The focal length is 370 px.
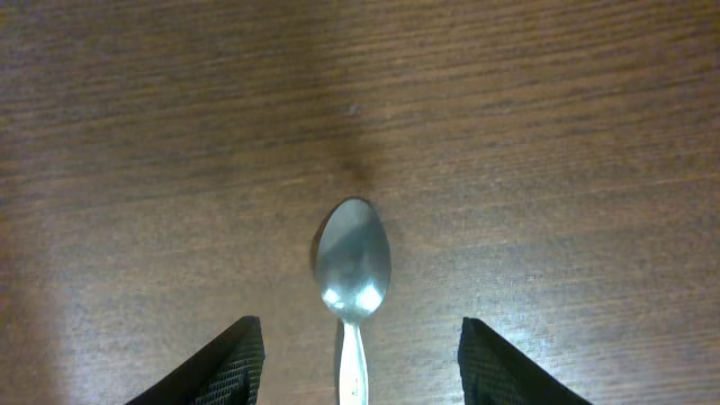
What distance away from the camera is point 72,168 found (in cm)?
13.9

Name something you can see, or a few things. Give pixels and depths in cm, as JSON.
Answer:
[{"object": "table", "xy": [585, 124], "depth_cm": 13.5}]

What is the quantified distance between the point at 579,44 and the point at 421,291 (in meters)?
0.109

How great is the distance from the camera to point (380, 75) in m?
0.133

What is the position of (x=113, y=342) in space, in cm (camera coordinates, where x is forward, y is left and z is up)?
(14.9, 10.1, -5.8)

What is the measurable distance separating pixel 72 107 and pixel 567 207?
19.1cm

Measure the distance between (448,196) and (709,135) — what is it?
0.327ft

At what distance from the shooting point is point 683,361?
5.86 inches

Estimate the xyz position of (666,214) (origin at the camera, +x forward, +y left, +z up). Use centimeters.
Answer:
(14.0, -12.0, -0.5)

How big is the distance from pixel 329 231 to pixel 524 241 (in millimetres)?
76

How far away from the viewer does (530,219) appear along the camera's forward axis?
0.461 feet

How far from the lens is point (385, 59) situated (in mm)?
132

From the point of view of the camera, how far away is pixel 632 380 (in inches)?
5.92

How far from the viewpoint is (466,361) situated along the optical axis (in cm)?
8.9

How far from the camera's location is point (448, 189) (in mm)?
139
